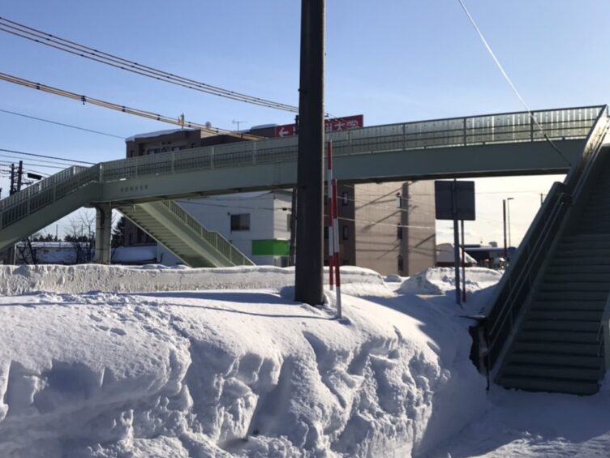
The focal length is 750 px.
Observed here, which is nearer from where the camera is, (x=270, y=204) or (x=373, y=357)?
(x=373, y=357)

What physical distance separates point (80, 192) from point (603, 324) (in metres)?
27.8

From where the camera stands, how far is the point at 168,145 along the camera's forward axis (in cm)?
7490

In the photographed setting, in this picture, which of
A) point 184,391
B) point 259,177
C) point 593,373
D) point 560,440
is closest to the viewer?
point 184,391

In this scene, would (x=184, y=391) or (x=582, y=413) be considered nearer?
(x=184, y=391)

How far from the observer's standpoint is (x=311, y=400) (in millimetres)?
6199

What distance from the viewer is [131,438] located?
4.79 meters

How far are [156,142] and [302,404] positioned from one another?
72.3 meters

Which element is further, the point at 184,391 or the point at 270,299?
the point at 270,299

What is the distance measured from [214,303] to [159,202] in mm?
29262

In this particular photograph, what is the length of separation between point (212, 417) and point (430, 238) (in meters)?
70.2

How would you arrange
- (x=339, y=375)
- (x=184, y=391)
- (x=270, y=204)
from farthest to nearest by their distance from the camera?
(x=270, y=204), (x=339, y=375), (x=184, y=391)

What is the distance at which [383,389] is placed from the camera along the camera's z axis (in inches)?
287

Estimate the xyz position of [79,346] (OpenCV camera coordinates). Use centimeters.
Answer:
(-153, 80, 507)

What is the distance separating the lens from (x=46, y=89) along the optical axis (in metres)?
19.6

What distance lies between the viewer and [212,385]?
5.46 m

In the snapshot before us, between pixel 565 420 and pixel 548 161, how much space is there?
1591 cm

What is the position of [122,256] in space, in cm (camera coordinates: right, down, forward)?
(-1618, 245, 6609)

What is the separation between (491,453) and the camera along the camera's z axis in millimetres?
7699

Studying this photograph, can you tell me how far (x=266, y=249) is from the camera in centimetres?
6012

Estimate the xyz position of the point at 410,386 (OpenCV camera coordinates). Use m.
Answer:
(1.06, 1.57, 7.68)

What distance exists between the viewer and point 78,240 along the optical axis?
2873 inches

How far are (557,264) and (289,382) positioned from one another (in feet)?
30.2
